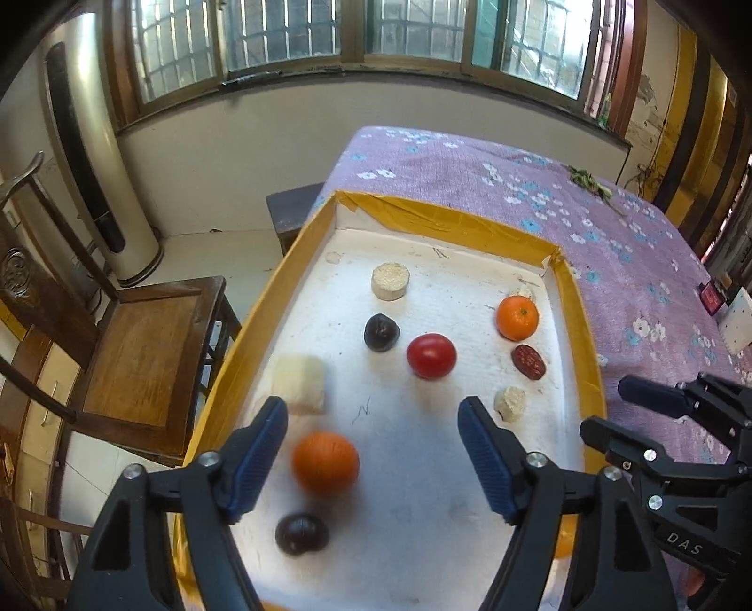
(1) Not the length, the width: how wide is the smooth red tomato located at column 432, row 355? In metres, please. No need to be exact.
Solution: 0.03
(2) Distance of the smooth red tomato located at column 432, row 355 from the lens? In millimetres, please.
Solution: 171
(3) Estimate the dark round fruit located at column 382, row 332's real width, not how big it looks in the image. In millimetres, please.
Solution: 22
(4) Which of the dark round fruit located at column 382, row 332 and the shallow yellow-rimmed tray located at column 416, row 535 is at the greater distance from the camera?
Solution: dark round fruit
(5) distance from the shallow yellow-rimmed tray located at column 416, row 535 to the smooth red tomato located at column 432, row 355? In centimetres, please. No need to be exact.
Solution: 11
